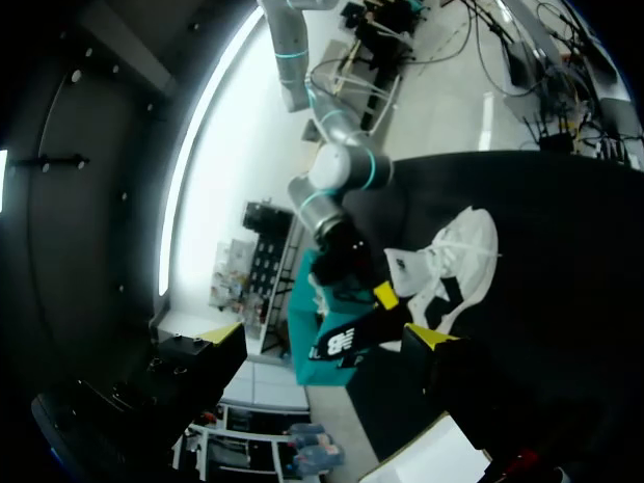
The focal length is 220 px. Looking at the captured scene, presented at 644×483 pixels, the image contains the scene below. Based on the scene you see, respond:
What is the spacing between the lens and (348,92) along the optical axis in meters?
2.923

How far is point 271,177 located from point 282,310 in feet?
7.156

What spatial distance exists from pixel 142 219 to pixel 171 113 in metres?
1.604

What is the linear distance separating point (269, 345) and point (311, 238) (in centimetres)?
192.6

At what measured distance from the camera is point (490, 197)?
11.59 inches

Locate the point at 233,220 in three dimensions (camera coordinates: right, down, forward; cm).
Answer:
(-131.4, -31.0, 305.7)

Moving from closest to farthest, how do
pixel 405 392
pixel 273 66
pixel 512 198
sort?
pixel 512 198 → pixel 405 392 → pixel 273 66

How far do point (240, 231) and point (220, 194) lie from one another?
0.624 m

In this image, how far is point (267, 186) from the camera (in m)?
3.022

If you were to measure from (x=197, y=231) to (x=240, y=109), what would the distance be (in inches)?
76.53

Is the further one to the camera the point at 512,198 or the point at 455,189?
the point at 455,189

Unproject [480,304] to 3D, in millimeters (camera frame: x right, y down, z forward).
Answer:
(252, 100, 273)

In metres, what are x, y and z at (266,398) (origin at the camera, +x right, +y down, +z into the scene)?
(-0.766, 2.120, 2.351)

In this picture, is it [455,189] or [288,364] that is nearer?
[455,189]

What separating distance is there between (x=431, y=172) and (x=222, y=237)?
10.374 feet

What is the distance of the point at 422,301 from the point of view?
29.3 cm

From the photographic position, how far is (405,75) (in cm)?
220.2

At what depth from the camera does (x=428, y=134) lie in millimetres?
1671

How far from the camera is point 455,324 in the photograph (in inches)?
12.17

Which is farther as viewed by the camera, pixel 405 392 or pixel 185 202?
pixel 185 202

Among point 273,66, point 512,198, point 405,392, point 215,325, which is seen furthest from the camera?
point 215,325

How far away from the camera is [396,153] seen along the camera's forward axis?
2.180 metres

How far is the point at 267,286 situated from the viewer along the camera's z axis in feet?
9.841
